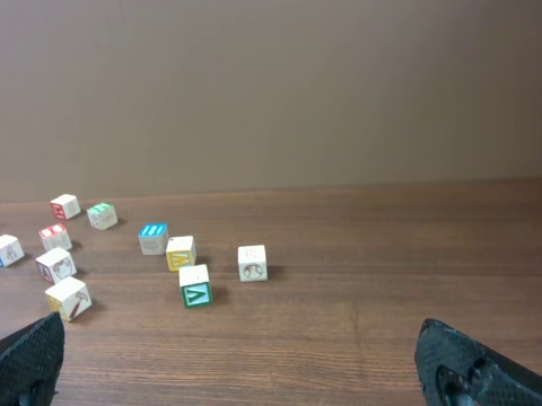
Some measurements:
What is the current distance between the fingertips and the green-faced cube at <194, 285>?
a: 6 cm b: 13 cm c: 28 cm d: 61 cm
c: 28 cm
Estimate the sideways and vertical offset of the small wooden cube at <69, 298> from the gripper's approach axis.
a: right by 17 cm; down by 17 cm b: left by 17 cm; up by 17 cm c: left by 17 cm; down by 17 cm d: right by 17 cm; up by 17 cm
c: left by 17 cm; down by 17 cm
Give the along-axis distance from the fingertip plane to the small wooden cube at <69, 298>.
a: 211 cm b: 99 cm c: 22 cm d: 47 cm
c: 22 cm
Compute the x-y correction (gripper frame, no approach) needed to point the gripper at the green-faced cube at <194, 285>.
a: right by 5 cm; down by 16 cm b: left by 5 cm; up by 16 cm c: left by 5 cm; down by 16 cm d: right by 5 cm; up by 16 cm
c: left by 5 cm; down by 16 cm
